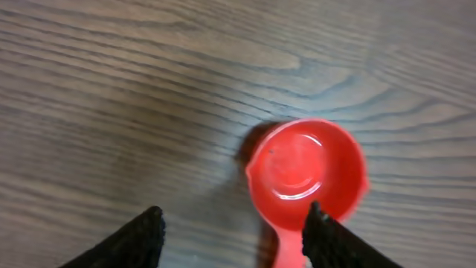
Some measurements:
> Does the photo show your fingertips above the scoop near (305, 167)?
No
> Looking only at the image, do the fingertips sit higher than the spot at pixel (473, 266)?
Yes
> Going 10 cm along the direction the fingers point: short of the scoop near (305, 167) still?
No
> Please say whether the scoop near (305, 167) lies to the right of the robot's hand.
Yes
